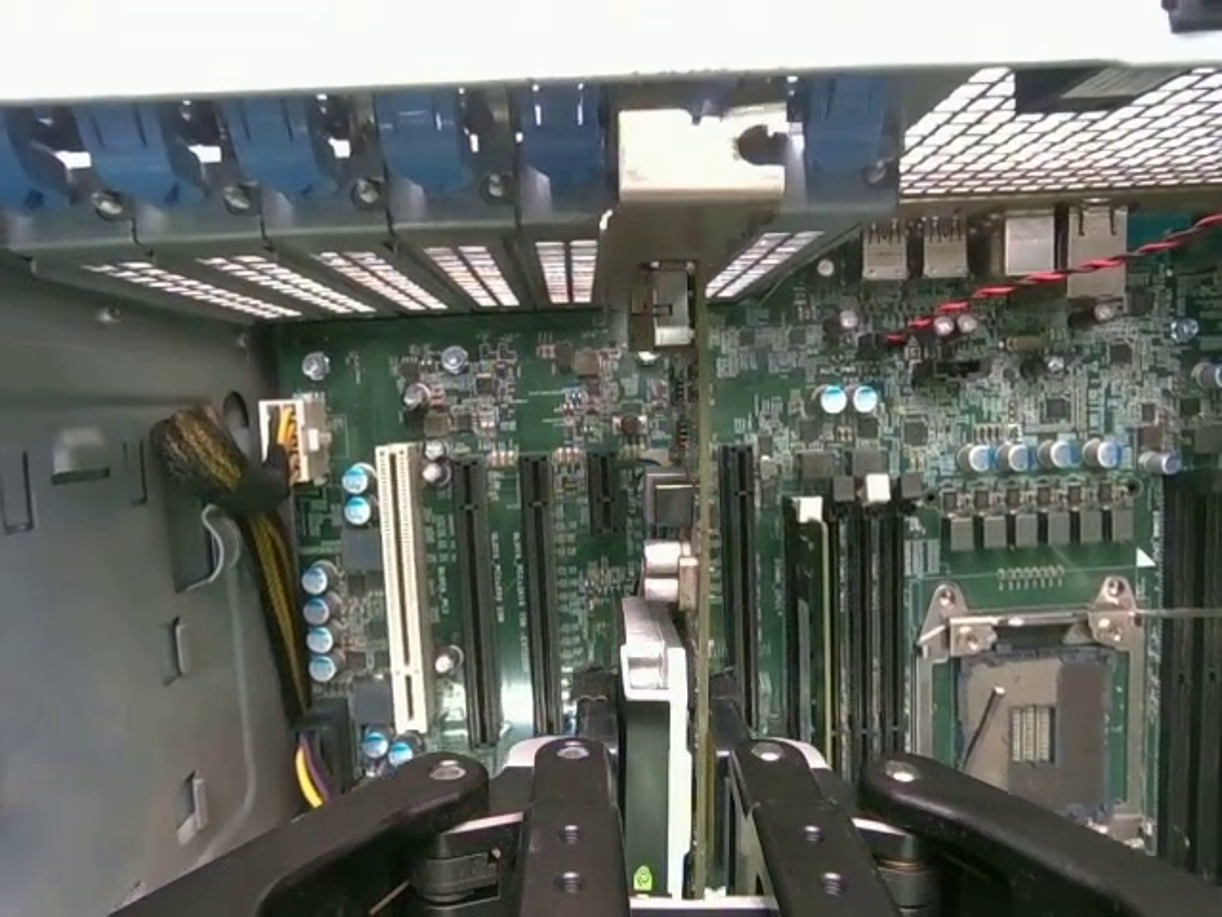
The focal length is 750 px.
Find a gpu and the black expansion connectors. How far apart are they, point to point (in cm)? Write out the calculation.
Gpu: at (655, 734), depth ≈ 12.7 cm
Black expansion connectors: at (541, 593), depth ≈ 23.2 cm
Difference across the image ≈ 2.9 cm
Depth difference = 23.2 − 12.7 = 10.5 cm
Distance = √(difference across the image² + depth difference²) = √(2.9² + 10.5²) = 10.9 cm
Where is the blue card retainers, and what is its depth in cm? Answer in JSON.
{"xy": [449, 144], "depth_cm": 10.8}
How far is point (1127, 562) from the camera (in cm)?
24.0
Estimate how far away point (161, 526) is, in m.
0.172
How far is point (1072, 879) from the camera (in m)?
0.078
